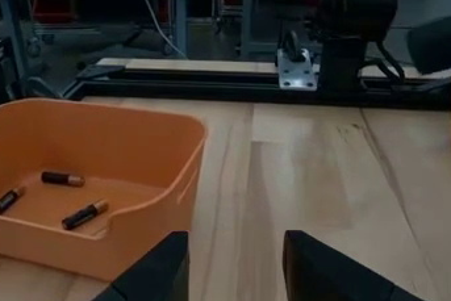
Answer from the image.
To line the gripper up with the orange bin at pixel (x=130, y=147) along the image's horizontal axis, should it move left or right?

left

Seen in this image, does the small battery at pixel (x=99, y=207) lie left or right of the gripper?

left

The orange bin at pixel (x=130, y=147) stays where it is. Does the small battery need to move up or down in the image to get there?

up

